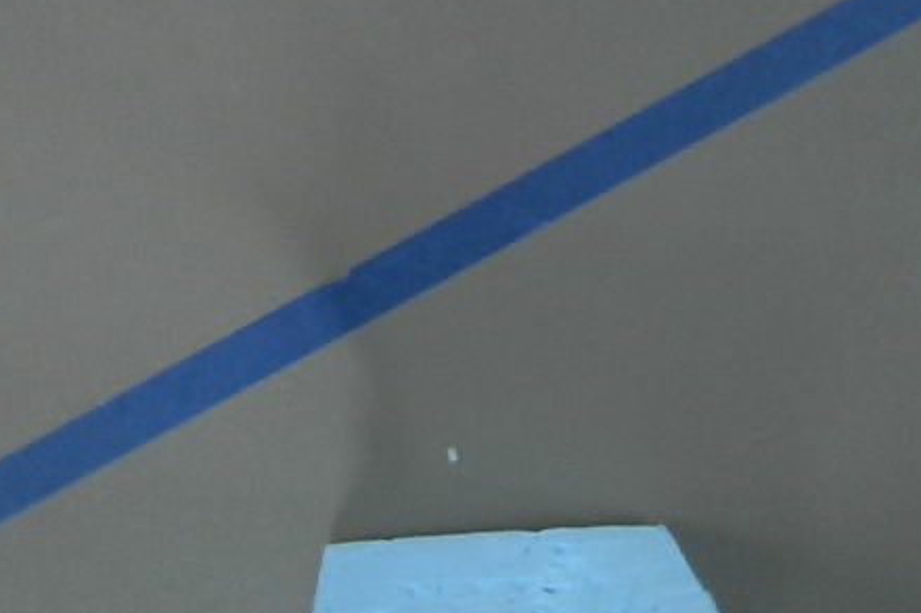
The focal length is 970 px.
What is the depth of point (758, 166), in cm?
17.8
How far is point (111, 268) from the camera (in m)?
0.171
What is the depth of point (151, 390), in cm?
17.2
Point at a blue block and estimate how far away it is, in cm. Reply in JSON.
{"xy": [566, 603], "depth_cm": 14.9}
